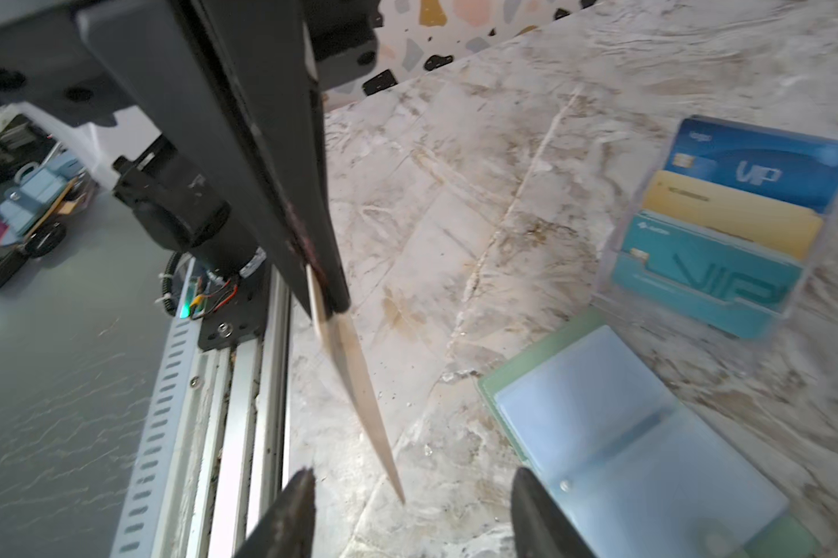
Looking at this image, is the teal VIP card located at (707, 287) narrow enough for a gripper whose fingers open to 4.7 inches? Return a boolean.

True

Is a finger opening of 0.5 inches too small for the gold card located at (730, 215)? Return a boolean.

True

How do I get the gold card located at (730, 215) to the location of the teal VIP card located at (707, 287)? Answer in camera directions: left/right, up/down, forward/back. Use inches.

Left 0.4 inches / down 1.7 inches / forward 0.3 inches.

